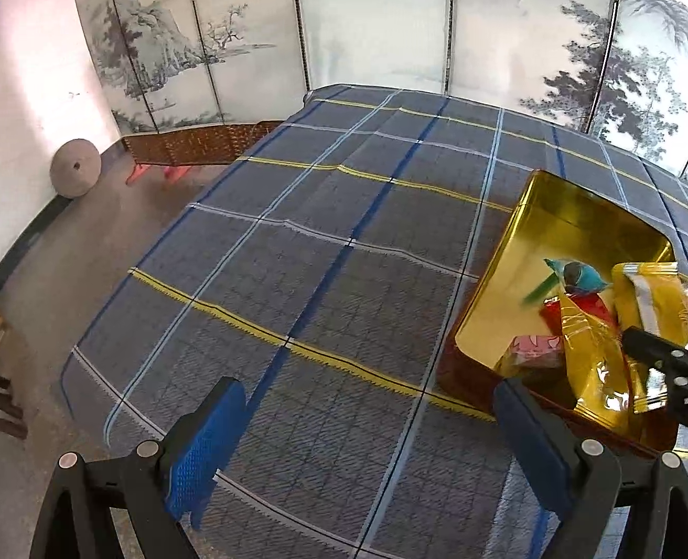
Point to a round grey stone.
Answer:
(75, 167)

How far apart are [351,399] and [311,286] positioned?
100 mm

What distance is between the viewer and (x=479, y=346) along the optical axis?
21.2cm

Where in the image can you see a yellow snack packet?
[652,296]

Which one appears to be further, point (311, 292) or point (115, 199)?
point (115, 199)

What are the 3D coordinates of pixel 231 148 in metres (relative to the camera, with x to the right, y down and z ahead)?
(-0.562, -0.644, 1.437)

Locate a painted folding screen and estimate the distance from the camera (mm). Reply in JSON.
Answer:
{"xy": [423, 23], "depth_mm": 752}

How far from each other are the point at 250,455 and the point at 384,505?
89 mm

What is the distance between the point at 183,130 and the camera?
141.8 centimetres

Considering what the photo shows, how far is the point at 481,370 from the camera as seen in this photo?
0.511ft

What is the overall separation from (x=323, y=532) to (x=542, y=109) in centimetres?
114.7

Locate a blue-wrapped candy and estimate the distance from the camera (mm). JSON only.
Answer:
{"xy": [581, 275], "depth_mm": 200}

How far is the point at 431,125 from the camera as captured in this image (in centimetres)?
44.3

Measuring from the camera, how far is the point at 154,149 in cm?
158.8

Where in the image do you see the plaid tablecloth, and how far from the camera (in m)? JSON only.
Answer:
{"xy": [319, 259], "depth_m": 0.280}

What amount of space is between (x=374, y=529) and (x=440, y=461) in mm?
58

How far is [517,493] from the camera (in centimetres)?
14.4

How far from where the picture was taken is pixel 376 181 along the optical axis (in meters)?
0.349

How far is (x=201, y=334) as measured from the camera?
24.1 cm

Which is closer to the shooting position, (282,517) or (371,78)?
(282,517)

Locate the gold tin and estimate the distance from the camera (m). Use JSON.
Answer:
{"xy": [576, 206], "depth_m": 0.266}

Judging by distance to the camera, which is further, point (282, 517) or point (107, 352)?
point (107, 352)

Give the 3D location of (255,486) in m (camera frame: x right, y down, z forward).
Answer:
(-0.058, 0.127, 0.165)
